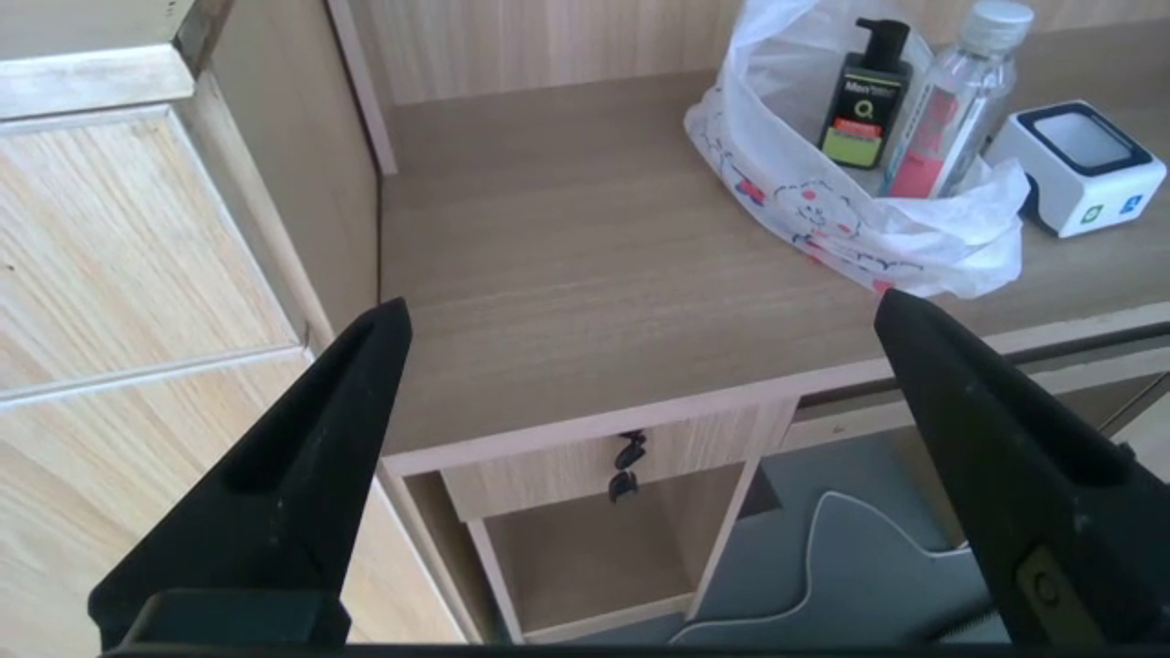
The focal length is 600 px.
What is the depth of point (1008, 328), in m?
0.462
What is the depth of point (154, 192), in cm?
22.9
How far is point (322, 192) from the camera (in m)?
0.353
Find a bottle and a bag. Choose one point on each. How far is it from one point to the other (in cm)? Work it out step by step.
Bottle: pixel (973, 66), depth ≈ 39.5 cm
Bag: pixel (927, 247), depth ≈ 43.0 cm
Gap across the image ≈ 11.6 cm
Depth gap = 43.0 - 39.5 = 3.5 cm
Total distance = sqrt(gap across the image^2 + depth gap^2) = sqrt(11.6^2 + 3.5^2) = 12.1 cm
